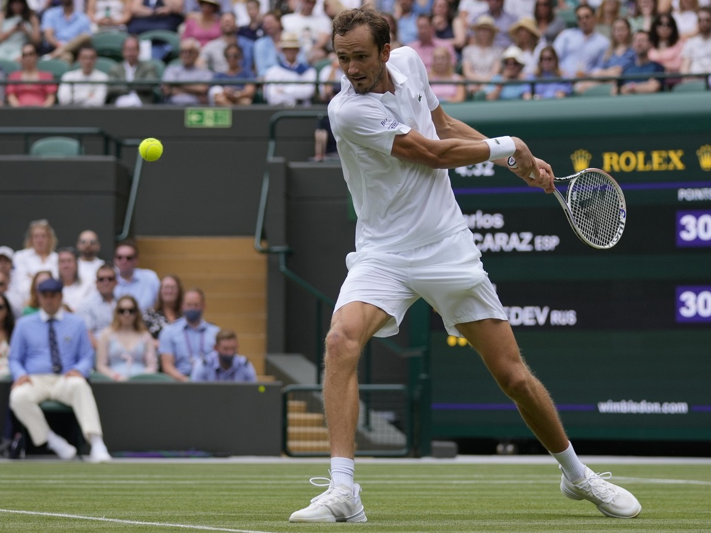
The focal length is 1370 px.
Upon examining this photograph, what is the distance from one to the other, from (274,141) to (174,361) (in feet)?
12.4

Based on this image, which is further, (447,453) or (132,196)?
(132,196)

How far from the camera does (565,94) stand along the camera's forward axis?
1475cm

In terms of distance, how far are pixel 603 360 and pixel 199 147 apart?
649 centimetres

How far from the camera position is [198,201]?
16912 mm

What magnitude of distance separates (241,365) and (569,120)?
157 inches

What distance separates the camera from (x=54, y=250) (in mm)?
15007

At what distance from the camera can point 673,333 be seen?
40.6ft

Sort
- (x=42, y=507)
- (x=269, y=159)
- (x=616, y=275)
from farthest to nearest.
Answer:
1. (x=269, y=159)
2. (x=616, y=275)
3. (x=42, y=507)

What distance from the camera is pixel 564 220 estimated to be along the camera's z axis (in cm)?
1270

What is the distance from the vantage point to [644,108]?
1250cm

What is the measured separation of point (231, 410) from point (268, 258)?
3.20 metres

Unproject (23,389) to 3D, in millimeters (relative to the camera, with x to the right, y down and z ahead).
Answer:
(-2998, 1116, 12429)

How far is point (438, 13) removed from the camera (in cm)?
1704

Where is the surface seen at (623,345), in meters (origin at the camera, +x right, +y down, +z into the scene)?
(2.46, 0.73, 12.47)

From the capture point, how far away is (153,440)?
13098mm

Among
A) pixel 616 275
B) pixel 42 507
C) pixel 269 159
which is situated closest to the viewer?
pixel 42 507

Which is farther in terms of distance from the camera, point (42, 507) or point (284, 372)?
point (284, 372)

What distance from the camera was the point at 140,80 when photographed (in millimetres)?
16443

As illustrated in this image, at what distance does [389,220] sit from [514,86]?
958 centimetres

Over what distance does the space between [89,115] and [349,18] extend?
11930 millimetres

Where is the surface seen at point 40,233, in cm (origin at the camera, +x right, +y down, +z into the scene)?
(-331, -35, 1447)

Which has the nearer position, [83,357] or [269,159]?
[83,357]
